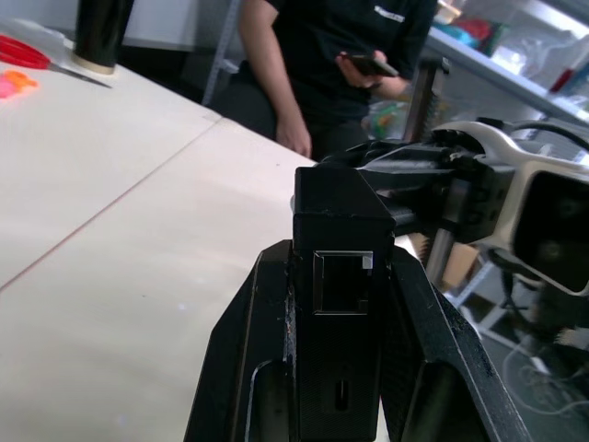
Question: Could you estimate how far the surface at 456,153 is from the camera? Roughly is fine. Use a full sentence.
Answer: Along the camera's viewing axis, the surface at 456,153 is 153 millimetres out.

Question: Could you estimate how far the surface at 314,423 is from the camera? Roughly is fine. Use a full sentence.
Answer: Along the camera's viewing axis, the surface at 314,423 is 84 millimetres out.

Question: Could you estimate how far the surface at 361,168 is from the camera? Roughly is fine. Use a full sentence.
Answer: Along the camera's viewing axis, the surface at 361,168 is 126 millimetres out.

